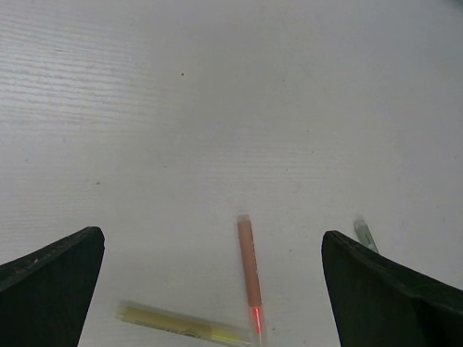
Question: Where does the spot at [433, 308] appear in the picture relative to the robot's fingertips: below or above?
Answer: In the picture, the spot at [433, 308] is below the robot's fingertips.

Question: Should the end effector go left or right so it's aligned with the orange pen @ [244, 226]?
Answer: My answer: right.

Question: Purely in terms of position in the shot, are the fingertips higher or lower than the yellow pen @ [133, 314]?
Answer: The fingertips are higher in the shot.

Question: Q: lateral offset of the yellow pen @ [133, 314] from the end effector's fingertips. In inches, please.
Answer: 2.7 inches to the left, approximately.

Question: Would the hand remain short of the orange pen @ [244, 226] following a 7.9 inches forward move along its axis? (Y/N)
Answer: N.

